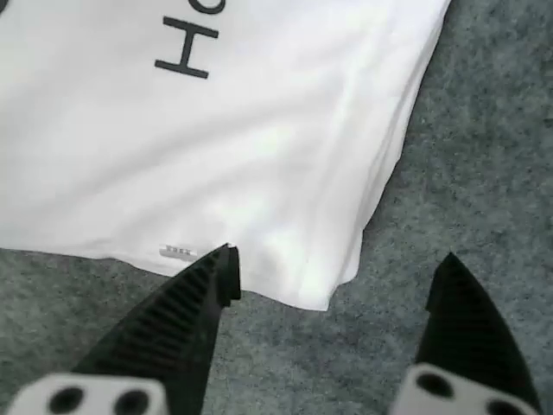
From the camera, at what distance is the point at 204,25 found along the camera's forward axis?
0.147 metres

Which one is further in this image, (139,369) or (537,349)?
(537,349)

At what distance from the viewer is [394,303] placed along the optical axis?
0.186 metres

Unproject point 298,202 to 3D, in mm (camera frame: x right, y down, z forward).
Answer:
(12, 0, 168)

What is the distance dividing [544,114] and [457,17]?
5.0cm

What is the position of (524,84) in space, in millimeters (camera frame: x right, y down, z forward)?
(94, -44, 145)

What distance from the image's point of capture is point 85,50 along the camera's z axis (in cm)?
15.3

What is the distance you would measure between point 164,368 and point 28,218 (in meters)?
0.136

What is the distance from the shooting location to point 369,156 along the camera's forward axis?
0.157m

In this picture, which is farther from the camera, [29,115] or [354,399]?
[354,399]

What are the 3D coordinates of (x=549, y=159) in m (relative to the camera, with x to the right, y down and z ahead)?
(0.110, -0.017, 0.155)

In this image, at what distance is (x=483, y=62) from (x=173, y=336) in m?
0.140

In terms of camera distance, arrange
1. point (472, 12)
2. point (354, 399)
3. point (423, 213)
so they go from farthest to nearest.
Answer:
point (354, 399)
point (423, 213)
point (472, 12)

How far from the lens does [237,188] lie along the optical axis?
0.553ft

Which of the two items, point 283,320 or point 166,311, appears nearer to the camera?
point 166,311

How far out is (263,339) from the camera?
203 millimetres

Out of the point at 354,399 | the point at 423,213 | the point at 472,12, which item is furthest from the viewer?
the point at 354,399

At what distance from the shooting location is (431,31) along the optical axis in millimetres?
140

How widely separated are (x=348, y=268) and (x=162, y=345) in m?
0.109

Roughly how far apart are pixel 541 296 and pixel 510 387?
0.428ft

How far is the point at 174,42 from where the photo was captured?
5.89 inches

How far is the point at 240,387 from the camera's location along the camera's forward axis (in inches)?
8.62

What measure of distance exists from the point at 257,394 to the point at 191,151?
5.59 inches
